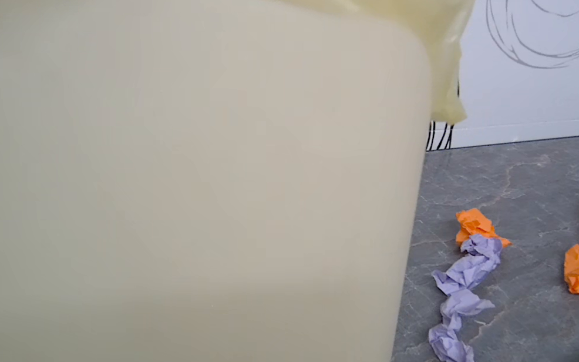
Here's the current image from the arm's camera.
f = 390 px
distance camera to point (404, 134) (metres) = 0.114
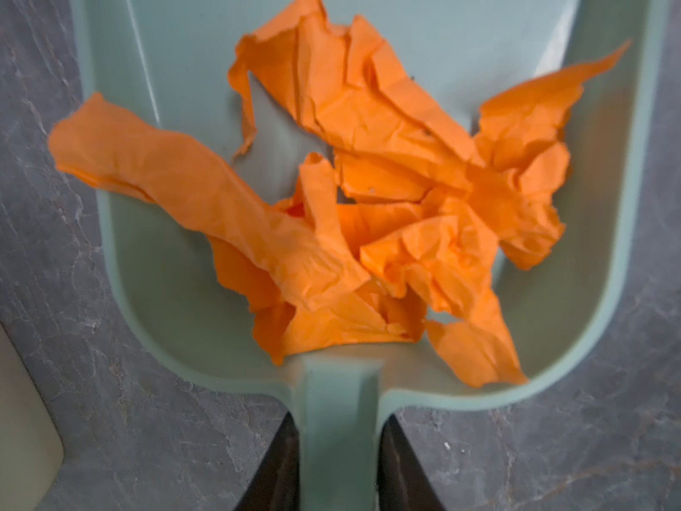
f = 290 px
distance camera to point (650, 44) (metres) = 0.063
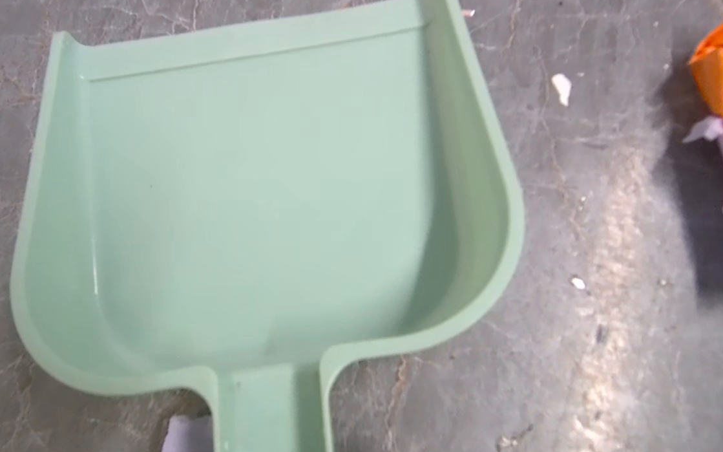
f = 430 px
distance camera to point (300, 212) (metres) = 0.141
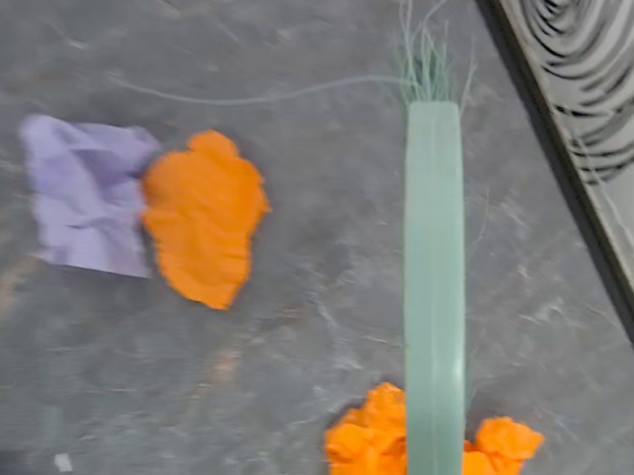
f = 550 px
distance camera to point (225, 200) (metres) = 0.338
